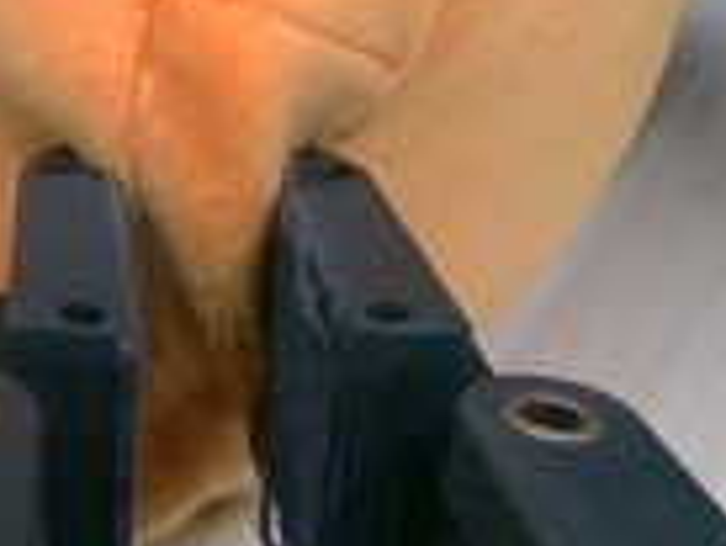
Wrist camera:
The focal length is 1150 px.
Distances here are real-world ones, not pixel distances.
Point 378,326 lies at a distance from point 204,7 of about 1.2 inches.
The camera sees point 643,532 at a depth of 2.5 inches.
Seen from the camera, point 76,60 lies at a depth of 3.6 inches.
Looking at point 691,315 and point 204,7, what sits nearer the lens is point 204,7.
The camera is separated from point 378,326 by 3.1 inches.
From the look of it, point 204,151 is 3.7 inches from the camera.
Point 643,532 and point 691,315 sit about 6.3 inches from each other.
